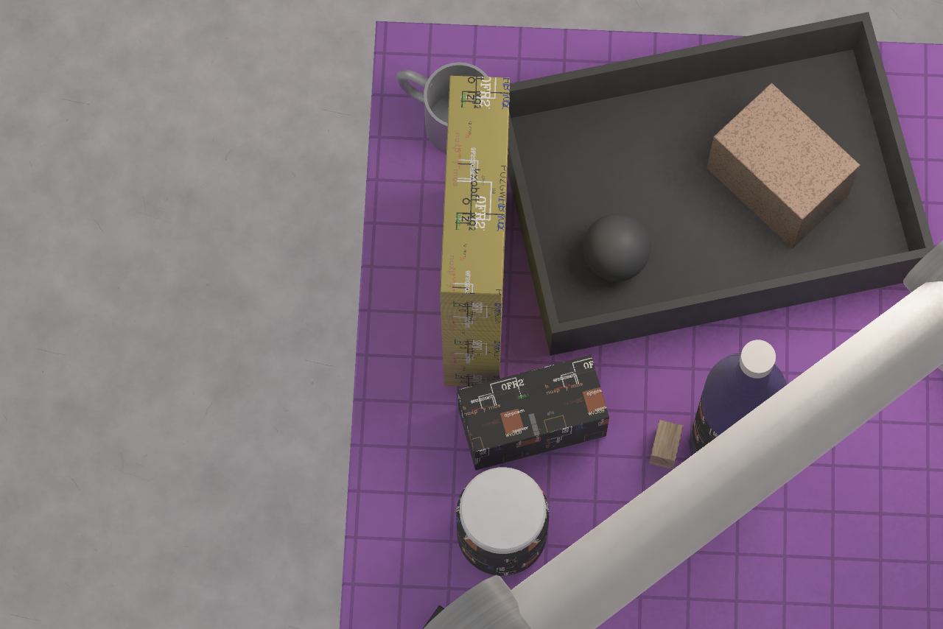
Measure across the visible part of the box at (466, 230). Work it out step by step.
Physical span ≈ 5.5 cm
Edges: (443, 230), (504, 232)
Apparent span = sqrt((504 - 443)^2 + (232 - 230)^2) = 61 px
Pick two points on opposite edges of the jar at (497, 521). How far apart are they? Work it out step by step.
Physical span ≈ 8.5 cm
Edges: (457, 521), (548, 521)
Apparent span = 548 - 457 = 91 px
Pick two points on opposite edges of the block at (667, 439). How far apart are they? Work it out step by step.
Physical span ≈ 4.2 cm
Edges: (661, 465), (671, 423)
Apparent span = sqrt((671 - 661)^2 + (465 - 423)^2) = 43 px
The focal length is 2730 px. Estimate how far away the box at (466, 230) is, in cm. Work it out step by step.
Distance from the camera = focal length * physical span / apparent span = 2730 * 5.5 / 61 = 246.1 cm
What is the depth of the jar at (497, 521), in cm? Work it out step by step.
Distance from the camera = focal length * physical span / apparent span = 2730 * 8.5 / 91 = 255.0 cm
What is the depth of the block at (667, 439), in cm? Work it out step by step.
Distance from the camera = focal length * physical span / apparent span = 2730 * 4.2 / 43 = 266.7 cm
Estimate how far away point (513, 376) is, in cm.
260.3
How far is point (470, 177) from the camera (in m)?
2.42
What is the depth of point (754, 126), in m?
2.66
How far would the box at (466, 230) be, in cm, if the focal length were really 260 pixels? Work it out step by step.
Distance from the camera = focal length * physical span / apparent span = 260 * 5.5 / 61 = 23.4 cm
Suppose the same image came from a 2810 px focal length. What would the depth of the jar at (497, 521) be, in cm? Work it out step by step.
Distance from the camera = focal length * physical span / apparent span = 2810 * 8.5 / 91 = 262.5 cm
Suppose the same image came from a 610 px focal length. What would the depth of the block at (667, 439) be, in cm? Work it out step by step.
Distance from the camera = focal length * physical span / apparent span = 610 * 4.2 / 43 = 59.6 cm
